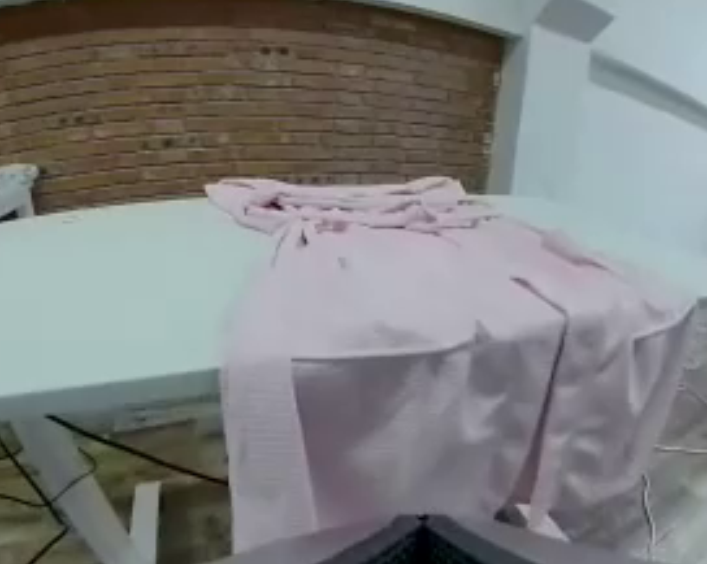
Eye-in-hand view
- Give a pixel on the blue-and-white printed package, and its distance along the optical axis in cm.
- There isn't a blue-and-white printed package in this view.
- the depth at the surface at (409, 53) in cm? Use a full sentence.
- Relative to the camera, the surface at (409, 53) sits at a depth of 163.9 cm.
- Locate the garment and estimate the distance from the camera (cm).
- (417, 328), 25.1 cm
